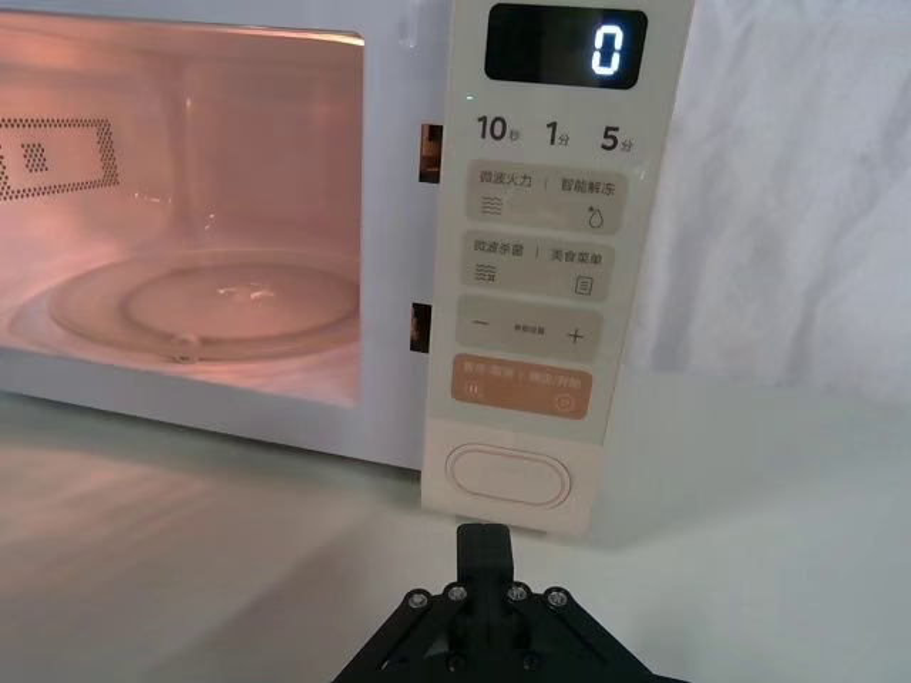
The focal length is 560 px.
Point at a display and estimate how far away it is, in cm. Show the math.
Location: (538, 43)
Endpoints: (488, 42), (642, 50)
Size in pixels = √((642 - 488)² + (50 - 42)²) = 154 px
True size ≈ 5.2 cm
Depth = focal length · true size / size in pixels = 560 · 5.2 / 154 = 18.9 cm
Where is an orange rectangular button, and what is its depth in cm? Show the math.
Location: (545, 390)
Endpoints: (453, 375), (589, 397)
Size in pixels = √((589 - 453)² + (397 - 375)²) = 138 px
True size ≈ 5.9 cm
Depth = focal length · true size / size in pixels = 560 · 5.9 / 138 = 23.9 cm
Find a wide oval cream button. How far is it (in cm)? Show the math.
Location: (494, 473)
Endpoints: (448, 464), (569, 486)
Size in pixels = √((569 - 448)² + (486 - 464)²) = 123 px
True size ≈ 5.7 cm
Depth = focal length · true size / size in pixels = 560 · 5.7 / 123 = 26.0 cm
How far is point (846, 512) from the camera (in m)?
0.323
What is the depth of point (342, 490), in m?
0.303
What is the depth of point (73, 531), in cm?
26.0
